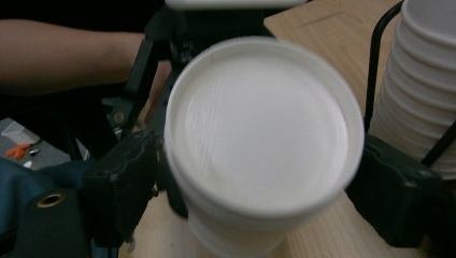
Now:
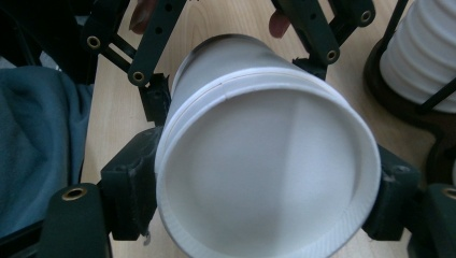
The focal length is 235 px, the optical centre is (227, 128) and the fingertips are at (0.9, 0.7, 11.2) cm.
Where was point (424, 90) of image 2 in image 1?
[421, 147]
